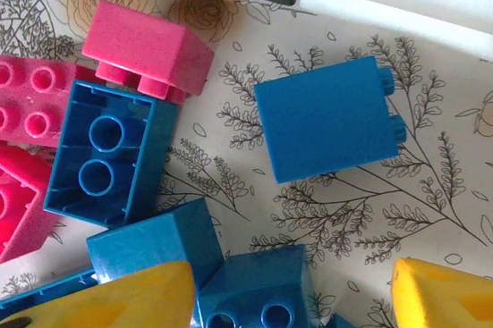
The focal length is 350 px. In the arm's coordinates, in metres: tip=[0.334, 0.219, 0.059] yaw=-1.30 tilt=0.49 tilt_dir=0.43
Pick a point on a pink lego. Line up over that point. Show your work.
Pink lego: pixel (144, 51)
Spot straight below the gripper: (298, 255)
Gap right in the image ≈ -0.047 m
Gap up in the image ≈ 0.066 m
Image right, in the arm's axes = (cos(yaw), sin(yaw)) = (cos(-1.30), sin(-1.30)) = (0.267, -0.964)
Image up, in the arm's axes = (-sin(yaw), cos(yaw)) = (0.964, 0.267)
Move = gap right × image right + gap up × image up = -0.047 × (0.267, -0.964) + 0.066 × (0.964, 0.267) = (0.051, 0.063) m
New position = tip + move = (0.334, 0.219) + (0.051, 0.063) = (0.385, 0.282) m
Distance to move = √(0.051² + 0.063²) = 0.081 m
Lined up before the move (within 0.02 m)? 0.081 ≥ 0.02, so no
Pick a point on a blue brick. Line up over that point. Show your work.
Blue brick: pixel (255, 303)
Spot straight below the gripper: (298, 255)
Gap right in the image ≈ -0.012 m
Gap up in the image ≈ -0.011 m
Image right, in the arm's axes = (cos(yaw), sin(yaw)) = (cos(-1.30), sin(-1.30)) = (0.267, -0.964)
Image up, in the arm's axes = (-sin(yaw), cos(yaw)) = (0.964, 0.267)
Move = gap right × image right + gap up × image up = -0.012 × (0.267, -0.964) + (-0.011) × (0.964, 0.267) = (-0.014, 0.009) m
New position = tip + move = (0.334, 0.219) + (-0.014, 0.009) = (0.320, 0.228) m
Distance to move = √((-0.014)² + 0.009²) = 0.017 m
Lined up before the move (within 0.02 m)? 0.017 < 0.02, so yes
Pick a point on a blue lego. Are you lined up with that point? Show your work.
Blue lego: pixel (327, 120)
Spot straight below the gripper: (298, 255)
Gap right in the image ≈ 0.010 m
Gap up in the image ≈ 0.043 m
Image right, in the arm's axes = (cos(yaw), sin(yaw)) = (cos(-1.30), sin(-1.30)) = (0.267, -0.964)
Image up, in the arm's axes = (-sin(yaw), cos(yaw)) = (0.964, 0.267)
Move = gap right × image right + gap up × image up = 0.010 × (0.267, -0.964) + 0.043 × (0.964, 0.267) = (0.044, 0.002) m
New position = tip + move = (0.334, 0.219) + (0.044, 0.002) = (0.378, 0.221) m
Distance to move = √(0.044² + 0.002²) = 0.044 m
Lined up (within 0.02 m)? 0.044 ≥ 0.02, so no
